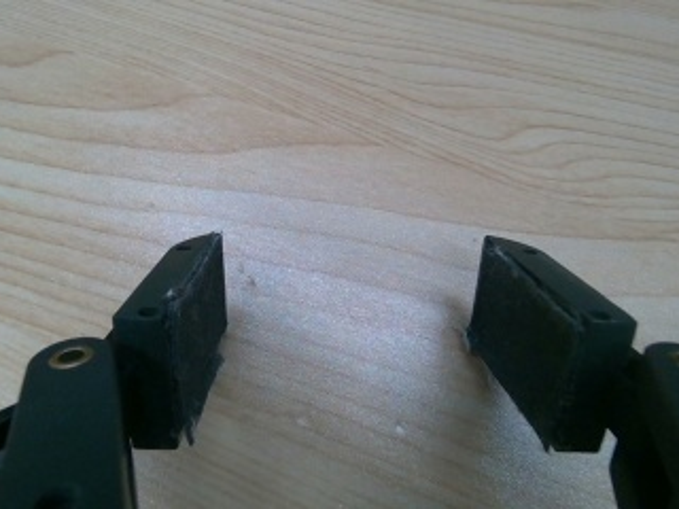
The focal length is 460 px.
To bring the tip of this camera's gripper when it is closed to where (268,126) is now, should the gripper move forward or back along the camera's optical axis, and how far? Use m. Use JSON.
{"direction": "forward", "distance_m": 0.024}

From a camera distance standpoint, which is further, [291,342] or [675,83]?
[675,83]

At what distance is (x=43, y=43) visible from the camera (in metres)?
0.150

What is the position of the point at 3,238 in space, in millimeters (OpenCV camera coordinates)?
(-87, -4, 113)

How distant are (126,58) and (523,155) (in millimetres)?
130

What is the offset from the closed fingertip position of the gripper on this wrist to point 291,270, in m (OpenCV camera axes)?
(-0.014, -0.002, 0.002)

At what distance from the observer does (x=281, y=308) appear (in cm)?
10.9

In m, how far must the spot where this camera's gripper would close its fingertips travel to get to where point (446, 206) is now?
0.036

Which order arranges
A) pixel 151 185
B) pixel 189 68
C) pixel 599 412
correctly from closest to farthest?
1. pixel 599 412
2. pixel 151 185
3. pixel 189 68

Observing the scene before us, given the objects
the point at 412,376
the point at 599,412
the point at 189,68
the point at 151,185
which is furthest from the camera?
the point at 189,68

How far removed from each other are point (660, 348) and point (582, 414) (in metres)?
0.014

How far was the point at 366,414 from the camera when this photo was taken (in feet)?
0.325

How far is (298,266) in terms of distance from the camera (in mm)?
115

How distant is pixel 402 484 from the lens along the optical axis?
9.3 cm

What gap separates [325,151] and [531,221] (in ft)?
0.195

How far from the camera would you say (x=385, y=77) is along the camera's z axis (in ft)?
0.492

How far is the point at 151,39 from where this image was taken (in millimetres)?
154

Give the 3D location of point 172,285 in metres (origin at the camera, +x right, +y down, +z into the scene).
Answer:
(-0.026, 0.005, 0.070)

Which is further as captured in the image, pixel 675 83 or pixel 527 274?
pixel 675 83

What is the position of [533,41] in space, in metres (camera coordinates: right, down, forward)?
(0.067, -0.074, 0.163)

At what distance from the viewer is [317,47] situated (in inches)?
6.12

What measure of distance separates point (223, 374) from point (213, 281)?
0.088ft

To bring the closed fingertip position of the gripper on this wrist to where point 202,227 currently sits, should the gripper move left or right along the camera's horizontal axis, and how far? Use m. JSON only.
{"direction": "left", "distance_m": 0.038}

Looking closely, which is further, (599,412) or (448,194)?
(448,194)

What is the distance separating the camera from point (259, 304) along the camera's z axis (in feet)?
0.359

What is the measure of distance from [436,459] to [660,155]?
11.2cm

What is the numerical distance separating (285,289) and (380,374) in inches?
1.18
